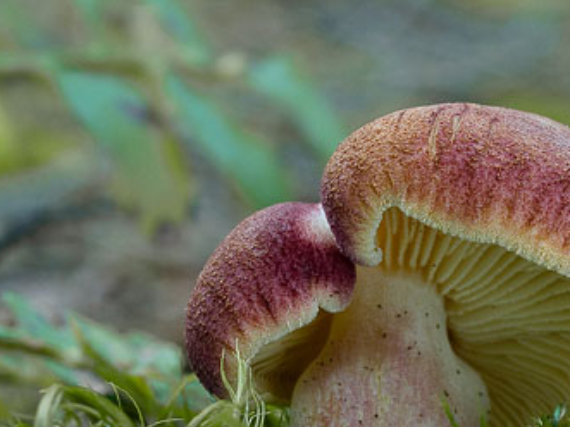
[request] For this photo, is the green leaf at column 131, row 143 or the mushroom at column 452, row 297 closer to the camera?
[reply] mushroom
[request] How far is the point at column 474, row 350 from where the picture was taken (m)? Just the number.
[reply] 0.205
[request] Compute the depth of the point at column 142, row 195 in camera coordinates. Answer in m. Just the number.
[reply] 0.280
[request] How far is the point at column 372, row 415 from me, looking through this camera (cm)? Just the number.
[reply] 18.3
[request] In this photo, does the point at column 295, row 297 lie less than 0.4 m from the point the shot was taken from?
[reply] yep
